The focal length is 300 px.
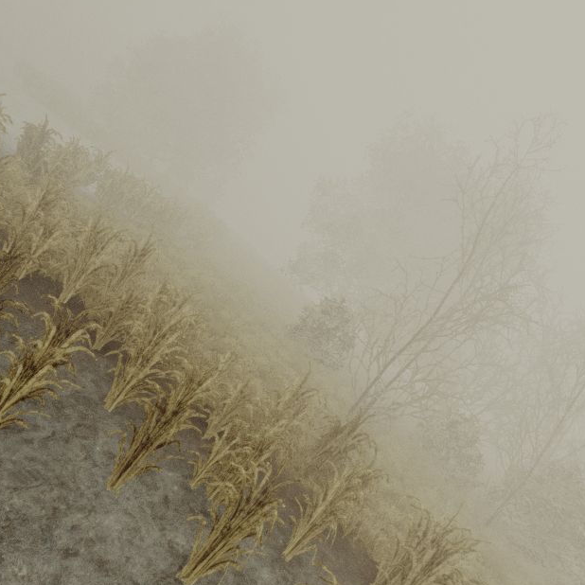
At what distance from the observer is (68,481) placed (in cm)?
342

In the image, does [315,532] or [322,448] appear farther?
[322,448]

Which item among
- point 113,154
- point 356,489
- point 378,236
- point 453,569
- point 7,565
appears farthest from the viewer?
point 113,154

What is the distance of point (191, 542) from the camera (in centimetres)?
376

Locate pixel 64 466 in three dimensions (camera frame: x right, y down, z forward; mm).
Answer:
(-2650, 2020, 3520)

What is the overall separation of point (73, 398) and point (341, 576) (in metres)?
4.97

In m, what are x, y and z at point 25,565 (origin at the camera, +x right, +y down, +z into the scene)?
(-2.36, 2.40, 2.66)

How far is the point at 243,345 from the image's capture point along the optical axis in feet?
31.7

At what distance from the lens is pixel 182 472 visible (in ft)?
14.7

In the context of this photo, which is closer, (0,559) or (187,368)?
(0,559)

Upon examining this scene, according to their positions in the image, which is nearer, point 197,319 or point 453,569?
point 453,569

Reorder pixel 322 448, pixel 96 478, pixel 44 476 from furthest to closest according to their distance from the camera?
1. pixel 322 448
2. pixel 96 478
3. pixel 44 476

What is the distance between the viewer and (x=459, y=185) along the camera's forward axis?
10300 mm

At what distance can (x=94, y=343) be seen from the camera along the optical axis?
5.49 meters

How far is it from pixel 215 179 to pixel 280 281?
22.6 m

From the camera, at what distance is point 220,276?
15.0m

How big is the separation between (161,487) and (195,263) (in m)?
10.8

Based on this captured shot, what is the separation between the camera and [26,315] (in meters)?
4.98

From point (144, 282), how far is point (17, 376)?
4.83 meters

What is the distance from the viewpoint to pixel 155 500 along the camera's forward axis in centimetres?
390

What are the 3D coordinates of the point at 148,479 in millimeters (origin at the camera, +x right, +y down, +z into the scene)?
(-1937, 2505, 4056)

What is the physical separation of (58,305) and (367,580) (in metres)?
6.41

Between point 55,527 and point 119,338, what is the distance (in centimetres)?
344
